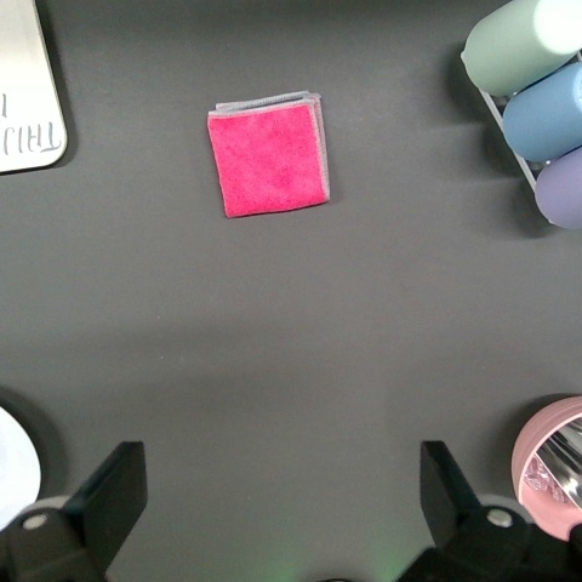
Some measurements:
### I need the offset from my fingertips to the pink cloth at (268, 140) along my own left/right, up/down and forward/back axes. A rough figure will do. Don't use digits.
left by twenty-six millimetres / up by one hundred eighty-five millimetres / forward by three hundred seventy-four millimetres

